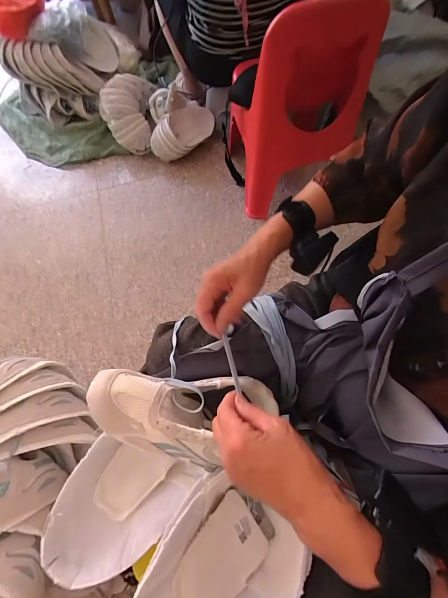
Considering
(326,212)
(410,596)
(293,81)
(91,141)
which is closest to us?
(410,596)

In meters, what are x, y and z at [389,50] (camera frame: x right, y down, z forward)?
(0.586, -0.881, 1.016)

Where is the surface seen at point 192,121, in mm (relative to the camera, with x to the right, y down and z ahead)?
(-132, -737, 1190)

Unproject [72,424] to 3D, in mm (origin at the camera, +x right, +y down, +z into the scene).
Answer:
(-224, 185, 424)

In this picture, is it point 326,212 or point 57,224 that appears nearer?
point 326,212

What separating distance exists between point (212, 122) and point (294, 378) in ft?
3.960

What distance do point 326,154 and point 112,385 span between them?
1042 millimetres

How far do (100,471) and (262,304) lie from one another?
33.0 cm

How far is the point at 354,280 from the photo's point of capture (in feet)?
1.367

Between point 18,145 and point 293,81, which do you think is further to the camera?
point 18,145

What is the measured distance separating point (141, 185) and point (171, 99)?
34.8 centimetres

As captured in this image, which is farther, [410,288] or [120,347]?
[120,347]

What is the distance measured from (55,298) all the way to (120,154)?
0.709 metres

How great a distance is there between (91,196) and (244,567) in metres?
1.259

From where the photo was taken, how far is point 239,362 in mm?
400

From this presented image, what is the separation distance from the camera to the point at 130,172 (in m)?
1.210

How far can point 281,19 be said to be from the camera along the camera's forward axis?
1.967 ft

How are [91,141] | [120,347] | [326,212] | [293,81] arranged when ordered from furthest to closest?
[91,141]
[120,347]
[293,81]
[326,212]

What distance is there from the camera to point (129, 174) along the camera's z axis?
47.27 inches

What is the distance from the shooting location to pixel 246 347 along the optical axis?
406 mm

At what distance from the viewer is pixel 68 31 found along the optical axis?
3.884ft

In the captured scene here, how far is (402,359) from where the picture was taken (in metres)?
0.287

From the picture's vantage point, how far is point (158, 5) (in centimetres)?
117.7
